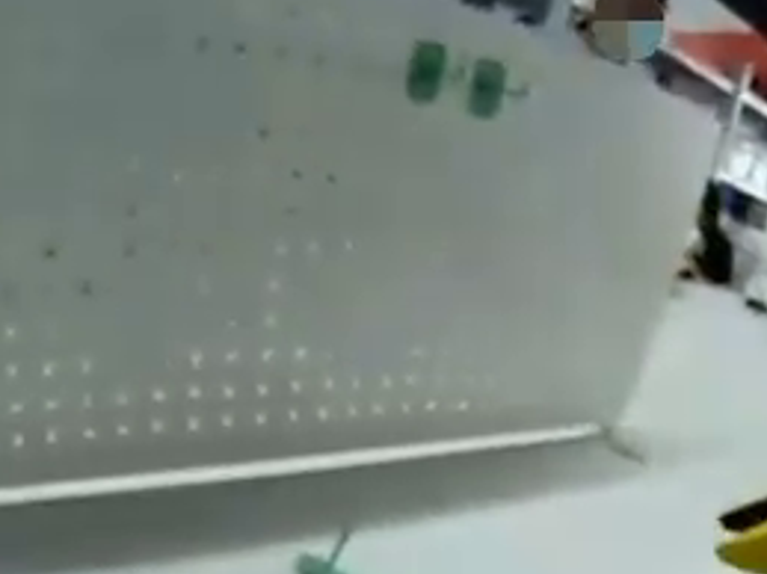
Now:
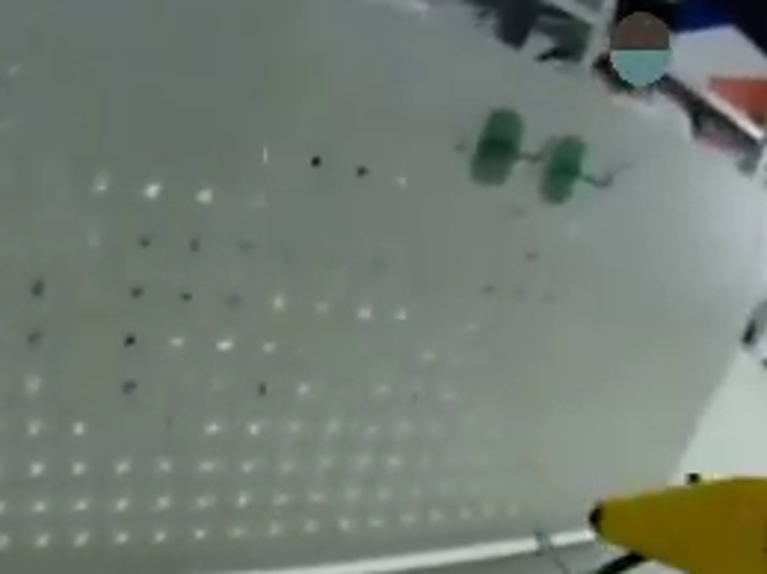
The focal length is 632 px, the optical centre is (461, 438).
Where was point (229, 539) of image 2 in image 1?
[218, 432]
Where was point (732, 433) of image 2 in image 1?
[715, 361]
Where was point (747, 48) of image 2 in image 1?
[711, 4]
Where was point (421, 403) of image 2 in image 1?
[381, 299]
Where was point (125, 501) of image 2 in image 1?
[125, 397]
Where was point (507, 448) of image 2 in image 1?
[466, 343]
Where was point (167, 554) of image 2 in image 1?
[164, 449]
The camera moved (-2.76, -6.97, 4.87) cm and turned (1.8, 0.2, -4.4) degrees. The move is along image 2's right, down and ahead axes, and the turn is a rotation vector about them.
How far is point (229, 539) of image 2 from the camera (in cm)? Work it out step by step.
Match in image 1: (218, 432)
Lens distortion: too large to triangulate
Depth by eye ≈ 38.6 cm
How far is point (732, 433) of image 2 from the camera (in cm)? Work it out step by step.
Match in image 1: (715, 361)
Lens distortion: too large to triangulate
Depth by eye ≈ 109.3 cm
